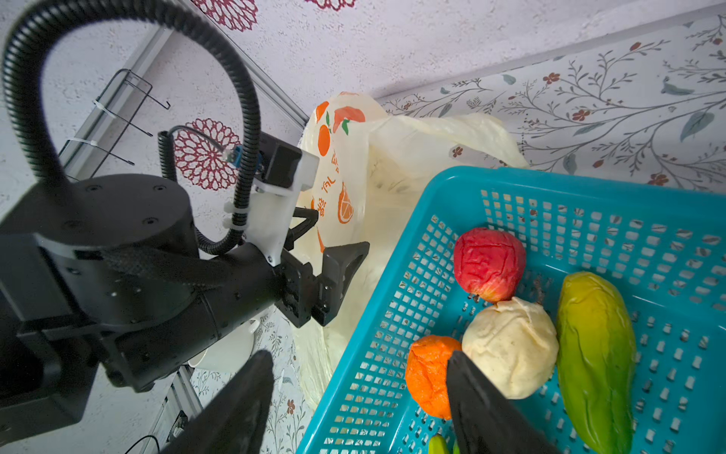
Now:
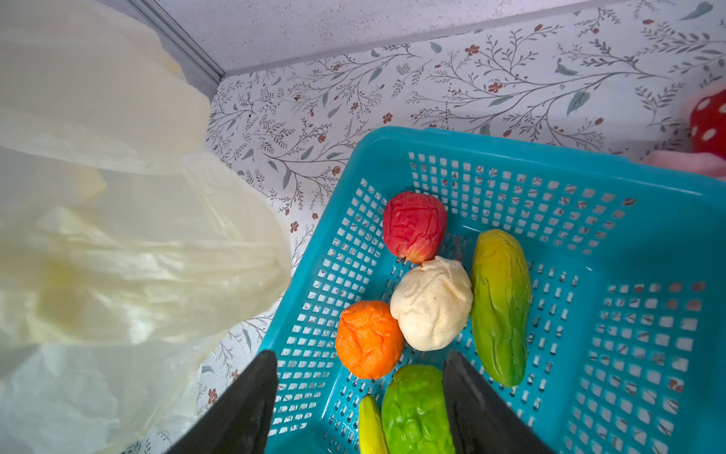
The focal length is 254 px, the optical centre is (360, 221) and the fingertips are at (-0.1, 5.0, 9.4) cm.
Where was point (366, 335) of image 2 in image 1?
[436, 371]
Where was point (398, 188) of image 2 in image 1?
[470, 223]
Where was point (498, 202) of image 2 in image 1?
[587, 243]
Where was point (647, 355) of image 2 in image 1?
out of view
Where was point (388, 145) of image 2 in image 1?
[458, 183]
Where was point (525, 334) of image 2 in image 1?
[630, 399]
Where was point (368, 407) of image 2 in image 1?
[438, 448]
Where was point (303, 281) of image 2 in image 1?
[376, 311]
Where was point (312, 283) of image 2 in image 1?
[384, 313]
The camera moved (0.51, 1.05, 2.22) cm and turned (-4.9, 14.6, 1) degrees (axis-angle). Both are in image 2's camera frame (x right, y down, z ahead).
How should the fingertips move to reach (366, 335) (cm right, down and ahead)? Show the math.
Same point in image 1: (436, 371)
Lens distortion: small
Without the rotation = (436, 371) rotated by (4.9, -14.6, -1) degrees = (370, 337)
Disparity in x = 370 - 366 = 4 px, too small to triangulate
Depth ≈ 24.6 cm
Right of the camera ≈ 0.5 cm
Down from the camera ≈ 10.4 cm
Offset = (right, down, depth) - fingertips = (0.5, 10.4, 24.6) - (-0.1, 5.0, 9.4) = (0.6, 5.4, 15.2) cm
Between the fingers? no
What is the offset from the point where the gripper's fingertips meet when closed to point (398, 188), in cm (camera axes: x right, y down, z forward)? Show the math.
Same point in image 1: (470, 223)
Lens distortion: small, but non-square pixels can throw off triangulation
Depth ≈ 29.1 cm
Right of the camera ≈ 4.4 cm
Down from the camera ≈ -3.5 cm
Offset = (right, down, depth) - fingertips = (4.4, -3.5, 29.1) - (-0.1, 5.0, 9.4) = (4.5, -8.5, 19.7) cm
Between the fingers? no
